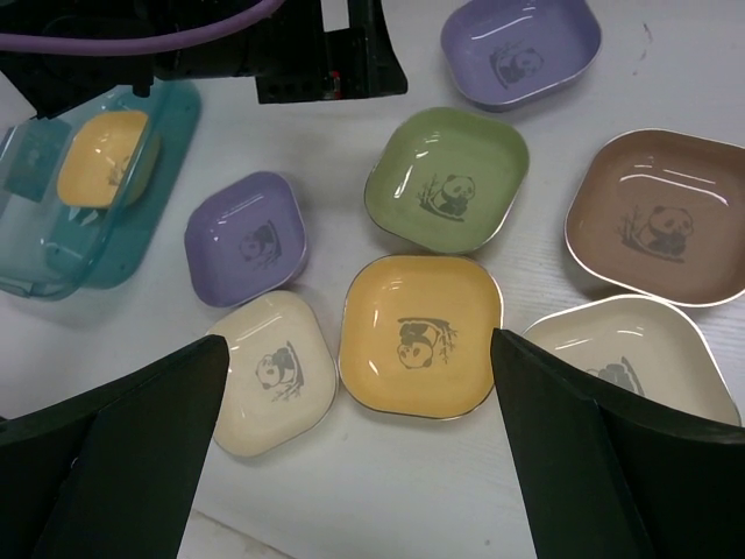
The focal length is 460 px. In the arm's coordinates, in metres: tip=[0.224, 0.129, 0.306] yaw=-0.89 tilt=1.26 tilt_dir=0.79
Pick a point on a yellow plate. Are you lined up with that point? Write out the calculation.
Yellow plate: at (421, 337)
Going straight down, the gripper lands at: (470, 412)
Offset right in the picture ≈ -0.042 m
Offset up in the picture ≈ 0.071 m
Picture right, in the arm's axes = (cos(yaw), sin(yaw)) = (cos(-0.89), sin(-0.89)) = (0.629, -0.777)
Picture up, in the arm's axes = (-sin(yaw), cos(yaw)) = (0.777, 0.629)
Move = offset right · picture right + offset up · picture up = -0.042 · (0.629, -0.777) + 0.071 · (0.777, 0.629) = (0.029, 0.077) m
Target = tip + move = (0.224, 0.129) + (0.029, 0.077) = (0.253, 0.206) m
Length of the move = √(0.029² + 0.077²) = 0.082 m
Lined up (within 0.02 m)? 0.082 ≥ 0.02, so no
